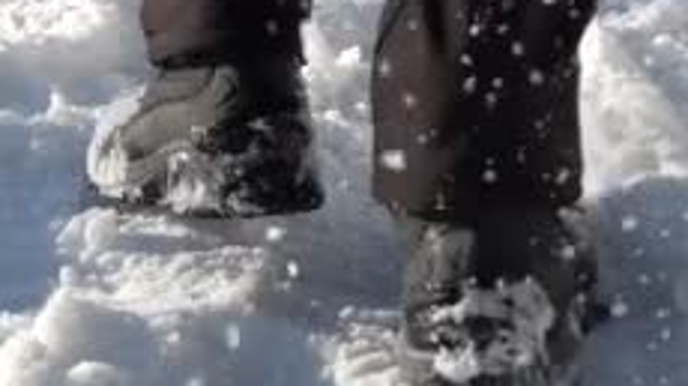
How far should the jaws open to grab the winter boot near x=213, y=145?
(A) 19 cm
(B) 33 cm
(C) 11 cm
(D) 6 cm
C
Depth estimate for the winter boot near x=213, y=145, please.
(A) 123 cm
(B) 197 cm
A
